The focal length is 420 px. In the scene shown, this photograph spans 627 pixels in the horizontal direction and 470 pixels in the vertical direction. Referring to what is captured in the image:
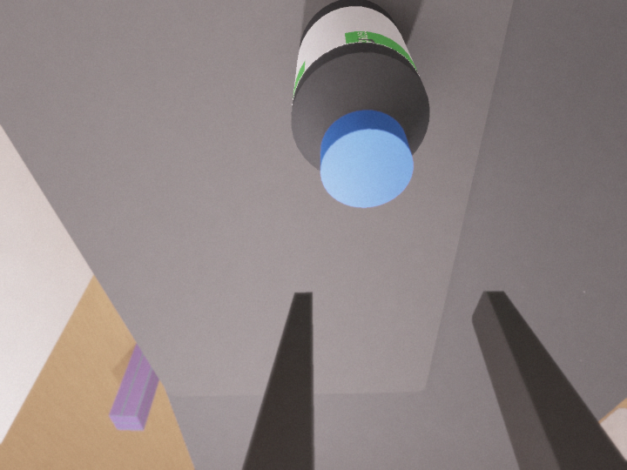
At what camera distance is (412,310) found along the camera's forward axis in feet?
1.168

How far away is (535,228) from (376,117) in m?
0.216

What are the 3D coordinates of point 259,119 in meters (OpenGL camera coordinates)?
(-0.031, 0.067, -0.240)

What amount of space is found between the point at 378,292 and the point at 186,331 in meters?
0.180

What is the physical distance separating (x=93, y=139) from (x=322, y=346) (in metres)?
0.261

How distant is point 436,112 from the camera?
9.25 inches

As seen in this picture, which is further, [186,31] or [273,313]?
[273,313]

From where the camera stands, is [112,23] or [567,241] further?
[567,241]

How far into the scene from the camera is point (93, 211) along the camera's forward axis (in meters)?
0.287

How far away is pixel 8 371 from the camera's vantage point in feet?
2.333

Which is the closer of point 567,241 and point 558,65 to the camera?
point 558,65

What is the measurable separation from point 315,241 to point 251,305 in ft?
0.305

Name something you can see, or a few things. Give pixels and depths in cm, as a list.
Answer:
- bottle (358,103): 13.7 cm

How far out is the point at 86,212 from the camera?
0.946ft

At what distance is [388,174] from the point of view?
0.136m

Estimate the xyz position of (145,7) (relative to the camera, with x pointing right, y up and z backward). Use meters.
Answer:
(-0.081, 0.110, -0.201)

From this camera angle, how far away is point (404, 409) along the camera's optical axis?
0.485 metres

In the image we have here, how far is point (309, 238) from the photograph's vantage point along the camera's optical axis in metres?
0.302
